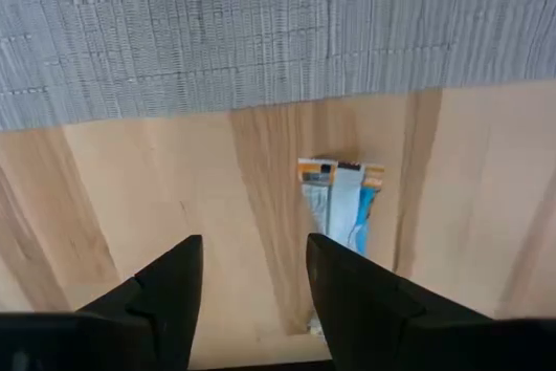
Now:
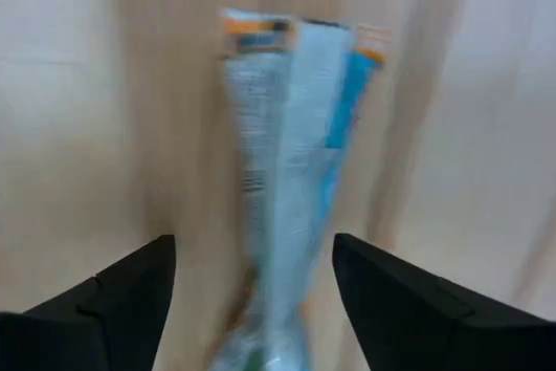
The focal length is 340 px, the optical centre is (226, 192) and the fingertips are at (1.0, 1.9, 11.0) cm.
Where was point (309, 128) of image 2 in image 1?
[344, 218]
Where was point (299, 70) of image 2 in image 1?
[335, 191]
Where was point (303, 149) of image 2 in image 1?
[343, 227]
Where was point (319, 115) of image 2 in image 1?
[349, 212]
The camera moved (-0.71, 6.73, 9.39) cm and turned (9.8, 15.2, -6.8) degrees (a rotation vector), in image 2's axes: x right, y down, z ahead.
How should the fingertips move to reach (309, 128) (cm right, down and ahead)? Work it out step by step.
Match in image 1: (344, 218)
Lens distortion: small
With the camera's turn undone = (344, 218) rotated by (-9.8, -15.2, 6.8) degrees = (244, 283)
Disparity in y = 283 − 128 = 155 px
Pixels from centre = 283 − 192 = 91 px
Depth = (focal length × move down − pixels from centre × move ahead) / disparity = (340 × 6.73 − 91 × 9.39) / 155 = (2288.2 − 854.49) / 155 = 1433.71 / 155 = 9.2 cm
Right of the camera = (x − centre x) × depth / focal length = (309 − 226) × 9.2 / 340 = 2.2 cm
Down from the camera = (y − centre y) × depth / focal length = (128 − 192) × 9.2 / 340 = -1.7 cm
From the fingertips = (right, down, depth) − fingertips = (2.2, -1.7, 9.2) − (1.0, 1.9, 11.0) = (1.2, -3.6, -1.8) cm
Would the fingertips close on that exact spot? no
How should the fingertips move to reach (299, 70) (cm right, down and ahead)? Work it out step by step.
Match in image 1: (335, 191)
Lens distortion: small
With the camera's turn undone = (335, 191) rotated by (-9.8, -15.2, 6.8) degrees = (238, 256)
Disparity in y = 256 − 70 = 186 px
Pixels from centre = 256 − 192 = 64 px
Depth = (focal length × move down − pixels from centre × move ahead) / disparity = (340 × 6.73 − 64 × 9.39) / 186 = (2288.2 − 600.96) / 186 = 1687.24 / 186 = 9.1 cm
Right of the camera = (x − centre x) × depth / focal length = (299 − 226) × 9.1 / 340 = 2.0 cm
Down from the camera = (y − centre y) × depth / focal length = (70 − 192) × 9.1 / 340 = -3.3 cm
From the fingertips = (right, down, depth) − fingertips = (2.0, -3.3, 9.1) − (1.0, 1.9, 11.0) = (1.0, -5.2, -1.9) cm
Would the fingertips close on that exact spot? no
